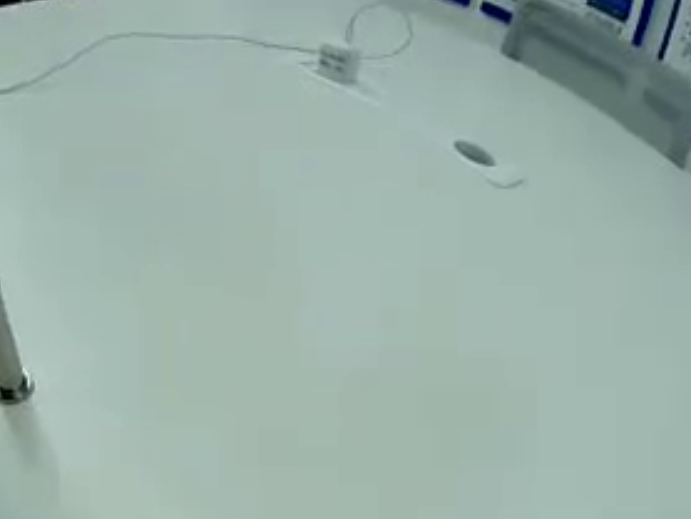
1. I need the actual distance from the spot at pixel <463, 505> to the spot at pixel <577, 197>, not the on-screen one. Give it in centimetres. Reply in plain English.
The Euclidean distance from the spot at pixel <463, 505> to the spot at pixel <577, 197> measures 37.3 cm.
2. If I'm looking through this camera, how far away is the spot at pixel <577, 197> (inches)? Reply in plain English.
The spot at pixel <577, 197> has a depth from the camera of 18.7 in.
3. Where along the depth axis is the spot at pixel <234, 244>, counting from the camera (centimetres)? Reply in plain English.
The spot at pixel <234, 244> appears at a camera distance of 27.3 cm.
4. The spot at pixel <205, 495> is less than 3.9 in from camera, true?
No
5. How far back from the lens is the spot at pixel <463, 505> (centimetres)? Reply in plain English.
The spot at pixel <463, 505> appears at a camera distance of 18.8 cm.
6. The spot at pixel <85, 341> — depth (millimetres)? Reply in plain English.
The spot at pixel <85, 341> is at a depth of 196 mm.
